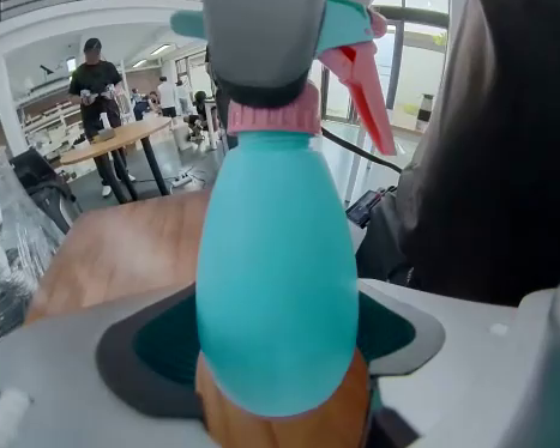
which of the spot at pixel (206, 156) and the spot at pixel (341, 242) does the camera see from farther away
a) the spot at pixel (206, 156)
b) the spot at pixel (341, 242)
a

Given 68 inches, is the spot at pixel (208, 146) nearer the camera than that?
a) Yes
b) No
b

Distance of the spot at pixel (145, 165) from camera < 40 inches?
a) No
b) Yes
a

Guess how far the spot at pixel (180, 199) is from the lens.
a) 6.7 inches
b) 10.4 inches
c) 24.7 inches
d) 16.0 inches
d

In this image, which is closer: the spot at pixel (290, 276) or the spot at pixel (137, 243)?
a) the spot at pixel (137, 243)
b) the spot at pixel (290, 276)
b

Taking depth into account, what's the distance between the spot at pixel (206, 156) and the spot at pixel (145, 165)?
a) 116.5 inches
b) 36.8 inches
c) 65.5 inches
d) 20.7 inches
b

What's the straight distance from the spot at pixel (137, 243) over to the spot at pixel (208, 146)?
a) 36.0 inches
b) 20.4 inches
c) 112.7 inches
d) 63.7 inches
c

